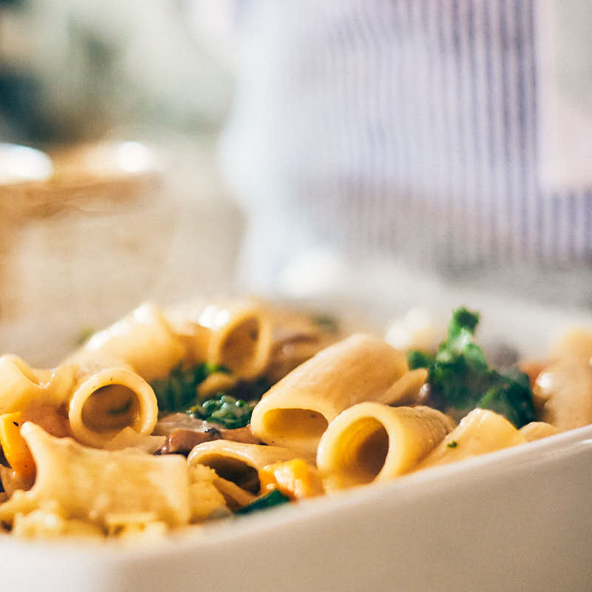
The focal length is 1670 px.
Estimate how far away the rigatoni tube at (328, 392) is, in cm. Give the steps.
Edges: (263, 442), (384, 340)
Real size ~ 2.8 cm
Size in the image = sqrt((384 - 263)**2 + (442 - 340)**2) = 158 px
Depth = focal length * real size / size in the image = 1670 * 2.8 / 158 = 29.6 cm
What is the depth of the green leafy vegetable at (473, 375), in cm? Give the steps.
Edges: (452, 313), (537, 420)
Real size ~ 2.5 cm
Size in the image = sqrt((537 - 452)**2 + (420 - 313)**2) = 137 px
Depth = focal length * real size / size in the image = 1670 * 2.5 / 137 = 30.5 cm
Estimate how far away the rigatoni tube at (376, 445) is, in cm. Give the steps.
Edges: (316, 452), (453, 427)
Real size ~ 2.3 cm
Size in the image = sqrt((453 - 316)**2 + (452 - 427)**2) = 139 px
Depth = focal length * real size / size in the image = 1670 * 2.3 / 139 = 27.6 cm
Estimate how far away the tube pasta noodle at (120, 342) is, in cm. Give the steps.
Edges: (68, 362), (158, 307)
Real size ~ 2.1 cm
Size in the image = sqrt((158 - 68)**2 + (362 - 307)**2) = 105 px
Depth = focal length * real size / size in the image = 1670 * 2.1 / 105 = 33.4 cm
